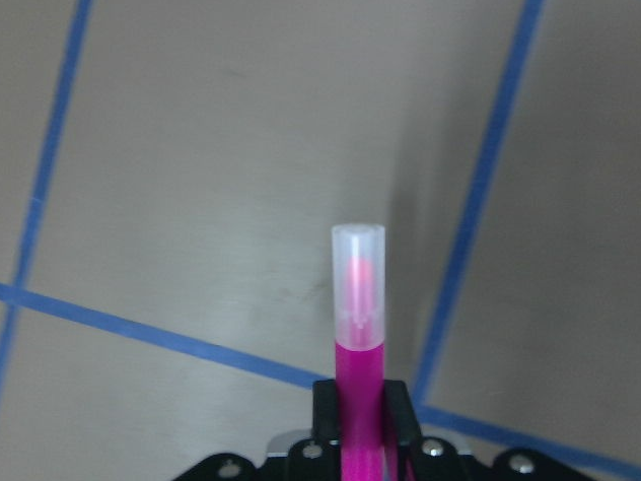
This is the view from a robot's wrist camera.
Seen from the camera, the surface at (403, 236) lies at a depth of 10 inches.
Measured from the camera, the surface at (599, 137) is 9 inches away.
When the surface at (593, 27) and the surface at (33, 393) are compared by distance to the camera, the closer is the surface at (593, 27).
The estimated distance from the surface at (491, 445) to the surface at (33, 393) is 11 inches.
Relative to the camera, the surface at (370, 29) sits at a depth of 10 inches.
The camera is separated from the surface at (491, 445) by 10 inches.
